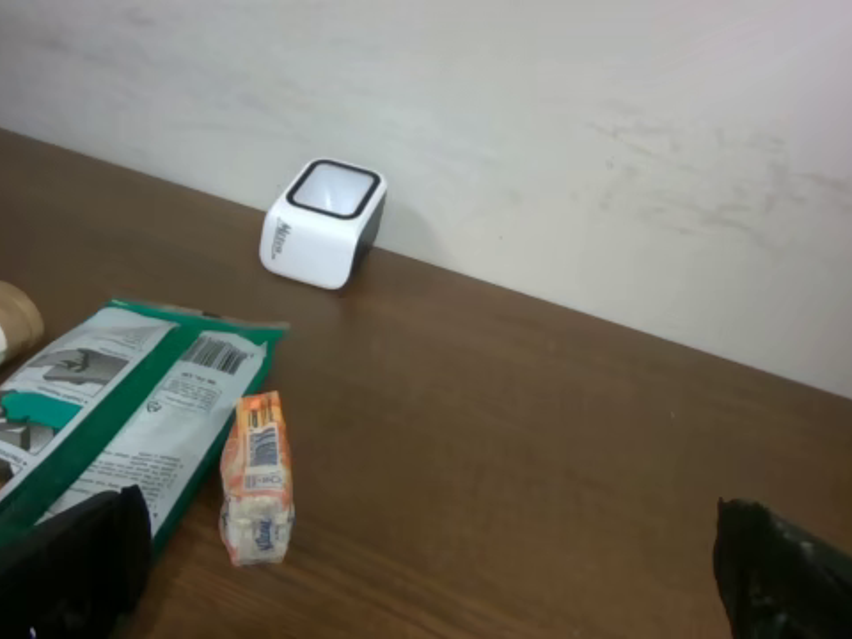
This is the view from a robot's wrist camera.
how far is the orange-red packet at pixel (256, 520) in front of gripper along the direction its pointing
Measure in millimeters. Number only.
126
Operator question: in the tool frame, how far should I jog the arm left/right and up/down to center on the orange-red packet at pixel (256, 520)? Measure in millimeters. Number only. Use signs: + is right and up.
[-75, -121]
